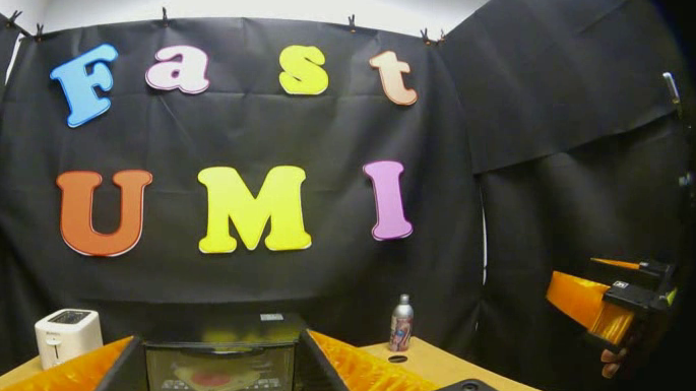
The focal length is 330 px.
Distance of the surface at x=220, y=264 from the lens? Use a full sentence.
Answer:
From where the picture was taken, the surface at x=220, y=264 is about 842 mm away.
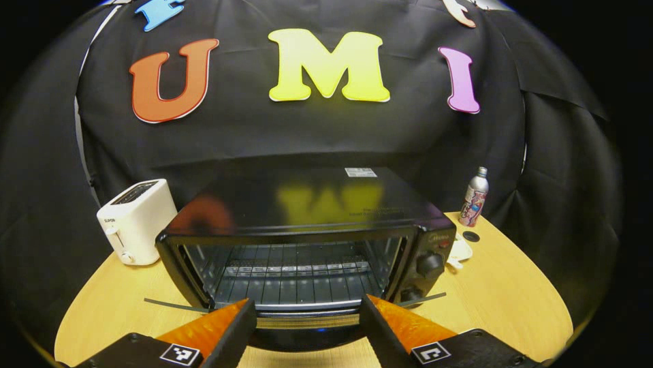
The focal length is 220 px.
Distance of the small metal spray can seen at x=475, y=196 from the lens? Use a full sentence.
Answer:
From where the picture was taken, the small metal spray can seen at x=475, y=196 is about 469 mm away.
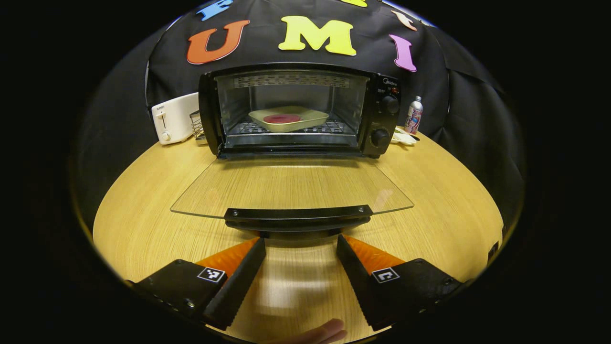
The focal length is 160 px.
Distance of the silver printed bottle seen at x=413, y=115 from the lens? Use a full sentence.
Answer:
From where the picture was taken, the silver printed bottle seen at x=413, y=115 is about 422 mm away.
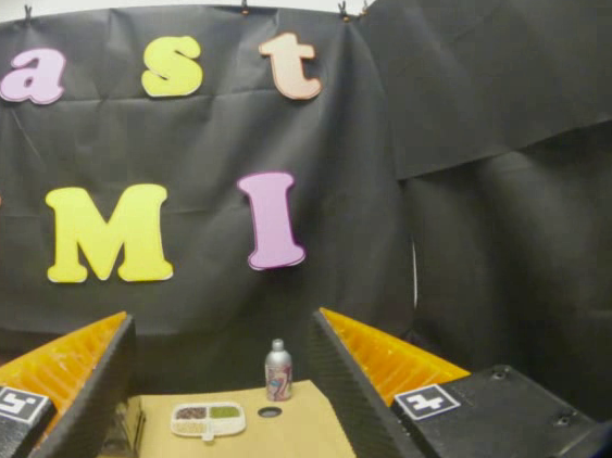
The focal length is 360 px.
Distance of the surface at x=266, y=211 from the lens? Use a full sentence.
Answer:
From where the picture was taken, the surface at x=266, y=211 is about 955 mm away.
